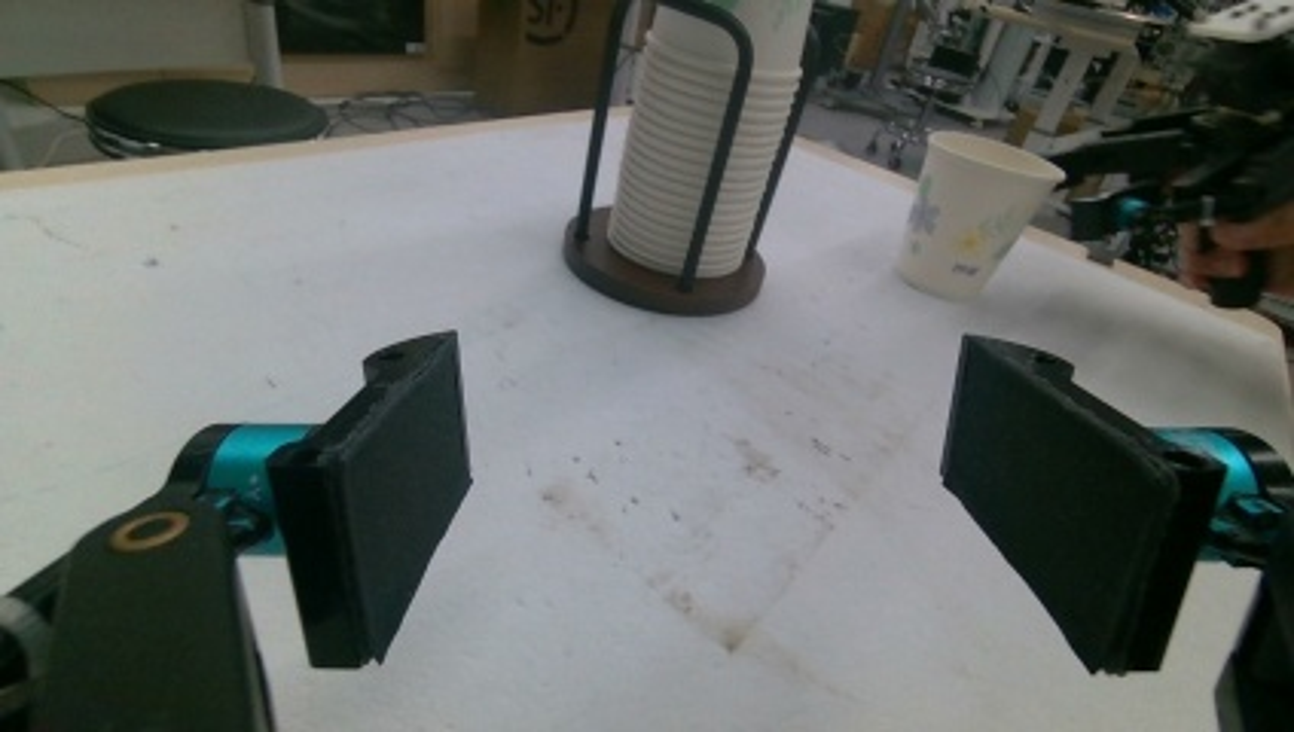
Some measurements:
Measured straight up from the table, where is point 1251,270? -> 6.0 cm
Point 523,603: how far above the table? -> 0.0 cm
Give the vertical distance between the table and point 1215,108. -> 13.0 cm
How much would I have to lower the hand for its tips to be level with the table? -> 8.7 cm
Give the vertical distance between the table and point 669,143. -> 7.5 cm
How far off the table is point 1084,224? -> 6.8 cm
